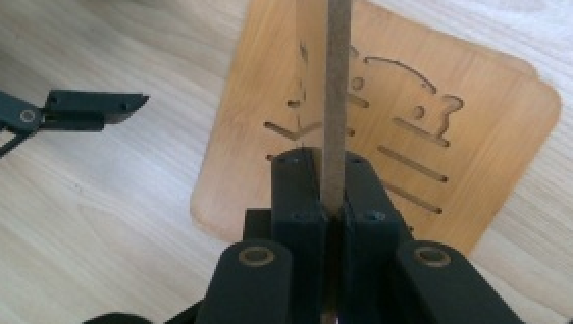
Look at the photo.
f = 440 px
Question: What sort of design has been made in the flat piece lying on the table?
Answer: It has cut-out slots and curved lines that look like part of a cartoon animal.

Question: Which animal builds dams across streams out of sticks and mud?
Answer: The beaver

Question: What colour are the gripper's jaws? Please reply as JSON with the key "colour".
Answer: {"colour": "black"}

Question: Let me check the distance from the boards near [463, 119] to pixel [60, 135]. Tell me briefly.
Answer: Measured point to point, the boards near [463, 119] and pixel [60, 135] are 0.225 metres apart.

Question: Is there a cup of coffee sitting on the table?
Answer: No, there isn't.

